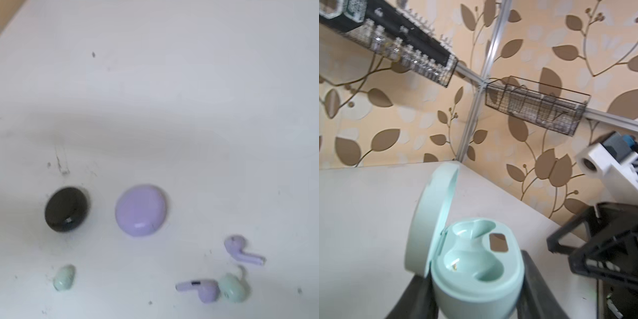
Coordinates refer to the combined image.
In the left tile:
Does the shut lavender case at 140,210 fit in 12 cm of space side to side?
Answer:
Yep.
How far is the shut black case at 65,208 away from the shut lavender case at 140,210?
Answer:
Approx. 8.5 cm.
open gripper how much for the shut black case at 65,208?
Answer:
Approx. 5.0 cm.
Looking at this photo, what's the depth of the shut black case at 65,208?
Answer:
Approx. 35.2 cm.
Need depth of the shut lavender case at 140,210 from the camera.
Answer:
Approx. 31.4 cm.
